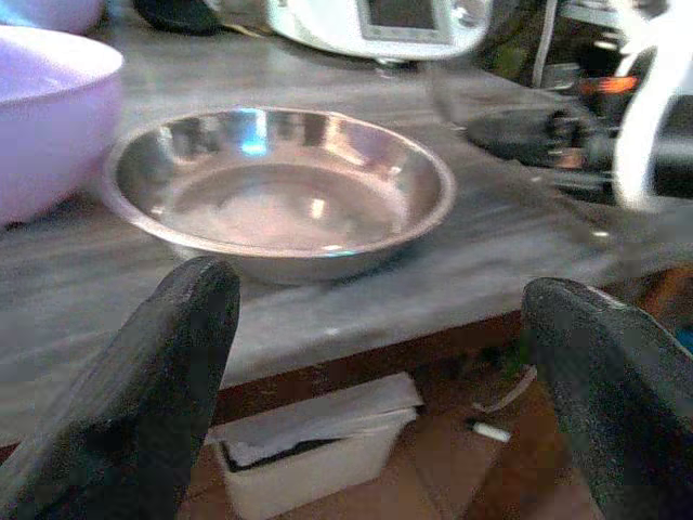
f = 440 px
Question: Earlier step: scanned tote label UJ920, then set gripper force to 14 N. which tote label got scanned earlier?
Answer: The scanned tote label was UJ920.

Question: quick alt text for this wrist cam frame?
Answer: A shiny round metal dish on a streaky grey tabletop, seen between two dark gripper fingers.

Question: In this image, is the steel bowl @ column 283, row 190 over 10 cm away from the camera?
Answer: yes

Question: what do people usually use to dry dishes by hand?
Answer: A tea towel

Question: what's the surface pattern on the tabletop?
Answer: It has streaky grey bands, a bit like wood grain or veined stone.

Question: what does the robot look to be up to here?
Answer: It may be approaching the metal dish on the table, but the jaws are open and empty, so the exact task isn't clear.

